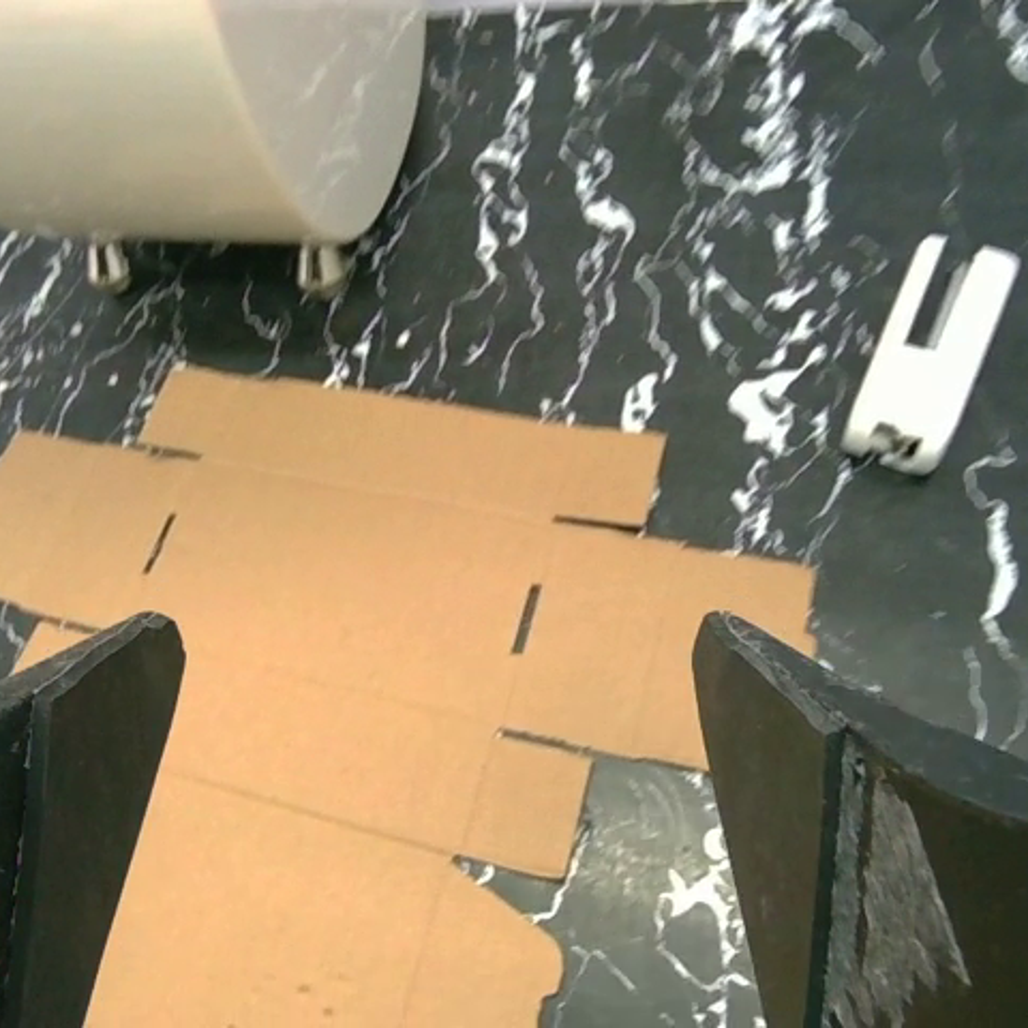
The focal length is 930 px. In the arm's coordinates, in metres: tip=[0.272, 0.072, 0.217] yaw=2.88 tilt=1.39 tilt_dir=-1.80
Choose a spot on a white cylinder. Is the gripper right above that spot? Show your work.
White cylinder: pixel (114, 118)
Where the gripper would land: (578, 858)
Gap right in the image ~ -0.141 m
Gap up in the image ~ 0.249 m
Image right, in the arm's axes = (cos(yaw), sin(yaw)) = (cos(2.88), sin(2.88)) = (-0.966, 0.259)
Image up, in the arm's axes = (-sin(yaw), cos(yaw)) = (-0.259, -0.966)
Move = gap right * image right + gap up * image up = -0.141 * (-0.966, 0.259) + 0.249 * (-0.259, -0.966) = (0.072, -0.277) m
Goal = tip + move = (0.272, 0.072) + (0.072, -0.277) = (0.344, -0.205) m
Distance to move = sqrt(0.072**2 + (-0.277)**2) = 0.286 m
Lined up (within 0.02 m)? 0.286 >= 0.02, so no
